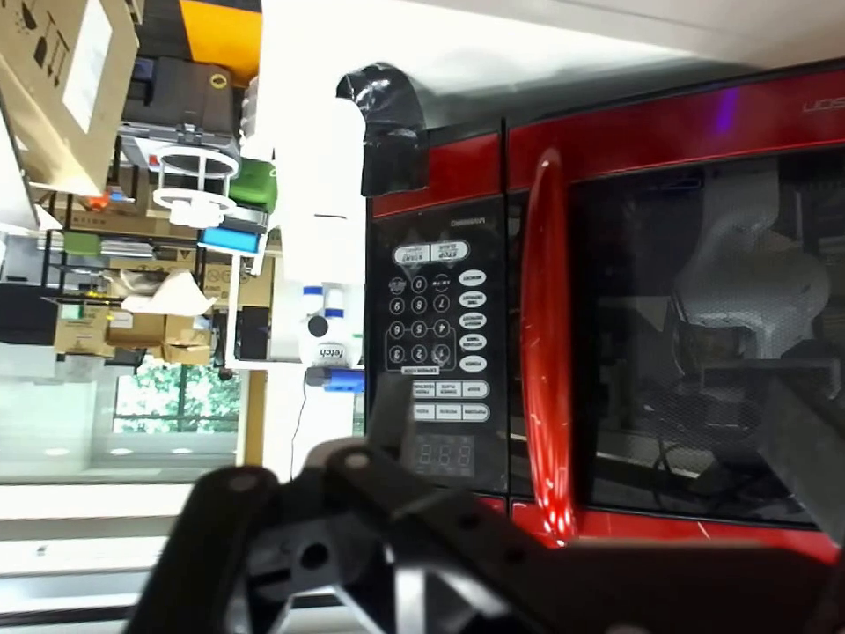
Estimate the true distance between the red handle at column 547, row 352 and the microwave door at column 754, row 307. Use millimeters. Return JSON. Answer: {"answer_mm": 109}
What's the camera's distance to the microwave door at column 754, row 307 in millimeters? Return JSON. Answer: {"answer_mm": 332}
Tell me the width of the red handle at column 547, row 352 in the real world. Use millimeters. Return JSON. Answer: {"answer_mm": 26}
How long would the red handle at column 547, row 352 be if I held it up to a ruler in millimeters? Return JSON. Answer: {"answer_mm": 208}
How far does the red handle at column 547, row 352 lie from the point of view of this shot in millimeters? Return JSON. Answer: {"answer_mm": 337}
